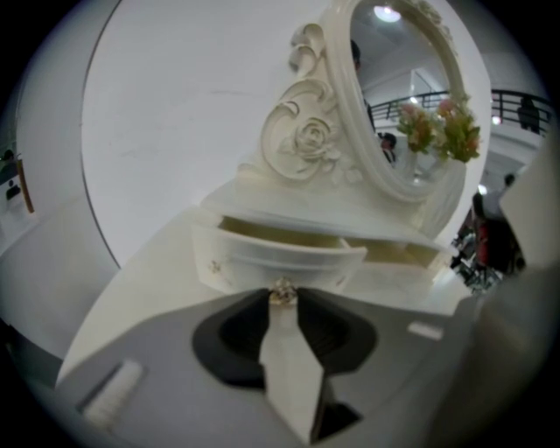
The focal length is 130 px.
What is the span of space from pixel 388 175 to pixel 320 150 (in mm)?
159

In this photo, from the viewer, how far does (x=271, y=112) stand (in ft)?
0.561

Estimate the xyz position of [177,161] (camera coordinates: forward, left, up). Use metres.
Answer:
(0.227, 0.225, 0.137)

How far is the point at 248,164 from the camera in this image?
0.709 ft

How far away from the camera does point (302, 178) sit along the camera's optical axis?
233mm

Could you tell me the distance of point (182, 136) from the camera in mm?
203

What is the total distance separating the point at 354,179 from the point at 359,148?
6.3 cm

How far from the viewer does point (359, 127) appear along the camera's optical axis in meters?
0.178

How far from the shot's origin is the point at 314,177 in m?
0.234

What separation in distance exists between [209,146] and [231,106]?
88mm

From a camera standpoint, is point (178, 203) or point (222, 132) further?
point (178, 203)

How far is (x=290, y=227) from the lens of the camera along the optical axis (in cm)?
13.3

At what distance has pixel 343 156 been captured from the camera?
21.6 centimetres

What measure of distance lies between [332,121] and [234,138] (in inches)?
7.10

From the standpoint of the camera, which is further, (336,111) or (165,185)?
(165,185)

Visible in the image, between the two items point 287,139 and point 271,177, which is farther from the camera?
point 271,177

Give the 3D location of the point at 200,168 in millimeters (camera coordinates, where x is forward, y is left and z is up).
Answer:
(239, 167, 117)
